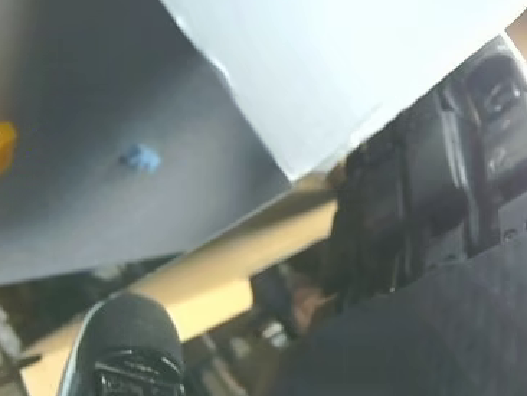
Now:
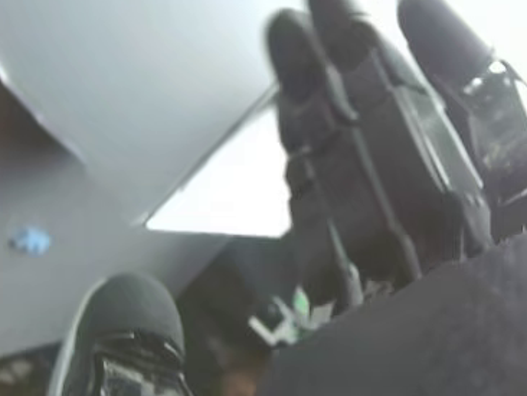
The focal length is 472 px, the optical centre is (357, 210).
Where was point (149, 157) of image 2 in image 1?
[318, 90]
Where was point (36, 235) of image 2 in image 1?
[148, 154]
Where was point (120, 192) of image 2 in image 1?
[275, 133]
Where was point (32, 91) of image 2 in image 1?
out of view
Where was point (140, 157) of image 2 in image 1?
[306, 89]
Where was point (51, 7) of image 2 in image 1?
out of view
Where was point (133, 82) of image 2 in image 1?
out of view
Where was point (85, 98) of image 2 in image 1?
out of view
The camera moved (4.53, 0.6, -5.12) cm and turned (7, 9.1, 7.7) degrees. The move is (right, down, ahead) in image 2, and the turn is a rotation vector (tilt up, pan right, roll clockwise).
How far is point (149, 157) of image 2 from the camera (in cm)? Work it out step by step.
Match in image 1: (318, 90)
Lens distortion: small
Corrected for the turn = (318, 90) rotated by (-7, -9.1, -7.7) degrees = (231, 159)
Shift in x = 231 - 149 = 82 px
Pixels from centre = 231 - 357 = -126 px
Depth = (focal length · move right - pixels from centre · move ahead) / shift = (472 · 4.53 - (-126) · (-5.12)) / 82 = (2138.16 - 645.12) / 82 = 1493.04 / 82 = 18.2 cm
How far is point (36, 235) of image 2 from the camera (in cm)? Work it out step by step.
Match in image 1: (148, 154)
Lens distortion: small
Corrected for the turn = (148, 154) rotated by (-7, -9.1, -7.7) degrees = (49, 246)
Shift in x = 49 - 36 = 13 px
Pixels from centre = 49 - 357 = -308 px
Depth = (focal length · move right - pixels from centre · move ahead) / shift = (472 · 4.53 - (-308) · (-5.12)) / 13 = (2138.16 - 1576.96) / 13 = 561.2 / 13 = 43.2 cm
